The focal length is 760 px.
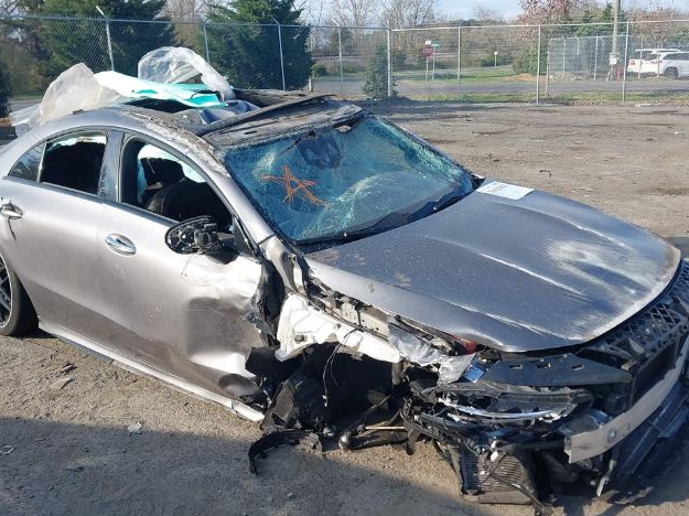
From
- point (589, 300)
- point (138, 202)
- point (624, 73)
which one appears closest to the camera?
point (589, 300)

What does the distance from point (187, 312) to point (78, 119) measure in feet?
5.63

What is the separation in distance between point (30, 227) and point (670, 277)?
3729 millimetres

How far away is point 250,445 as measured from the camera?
3833mm

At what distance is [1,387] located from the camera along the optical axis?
4.68 metres

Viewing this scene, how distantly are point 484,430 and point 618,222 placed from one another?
6.53ft

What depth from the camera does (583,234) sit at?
414 cm

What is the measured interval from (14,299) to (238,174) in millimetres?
2106

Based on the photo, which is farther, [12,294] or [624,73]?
[624,73]

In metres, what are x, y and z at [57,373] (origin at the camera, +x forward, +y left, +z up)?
(4.84, 1.82, -0.73)

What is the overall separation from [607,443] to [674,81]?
27.3 metres

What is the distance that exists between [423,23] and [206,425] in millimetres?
54034

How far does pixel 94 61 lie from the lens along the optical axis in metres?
18.6

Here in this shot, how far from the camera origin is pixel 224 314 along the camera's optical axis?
149 inches

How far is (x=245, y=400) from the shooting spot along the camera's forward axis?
3.90 meters

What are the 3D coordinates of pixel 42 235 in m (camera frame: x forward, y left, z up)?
(4.68, 1.85, 0.14)

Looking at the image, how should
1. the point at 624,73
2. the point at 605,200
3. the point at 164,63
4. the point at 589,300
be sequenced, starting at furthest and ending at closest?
1. the point at 624,73
2. the point at 605,200
3. the point at 164,63
4. the point at 589,300

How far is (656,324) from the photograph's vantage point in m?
3.34

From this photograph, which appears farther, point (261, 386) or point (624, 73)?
point (624, 73)

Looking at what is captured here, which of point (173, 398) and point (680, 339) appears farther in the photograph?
point (173, 398)

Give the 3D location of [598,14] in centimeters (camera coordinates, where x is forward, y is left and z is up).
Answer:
(4023, -1337, 1282)

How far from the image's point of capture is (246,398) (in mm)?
3874

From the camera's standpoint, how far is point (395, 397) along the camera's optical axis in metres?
3.62
